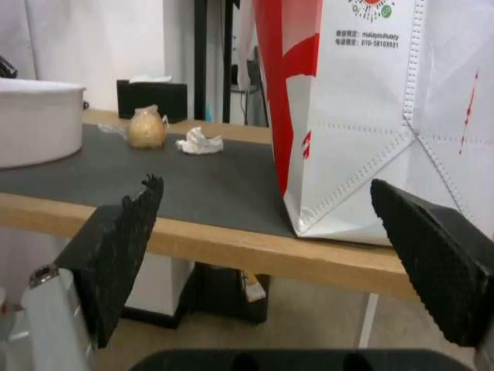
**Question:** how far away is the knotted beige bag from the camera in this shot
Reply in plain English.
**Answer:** The camera's distance to the knotted beige bag comes out to 53.2 cm.

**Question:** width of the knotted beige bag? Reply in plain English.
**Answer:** Side to side, the width of the knotted beige bag is about 7.9 cm.

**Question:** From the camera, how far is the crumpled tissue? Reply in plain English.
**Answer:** The crumpled tissue has a depth from the camera of 53.0 cm.

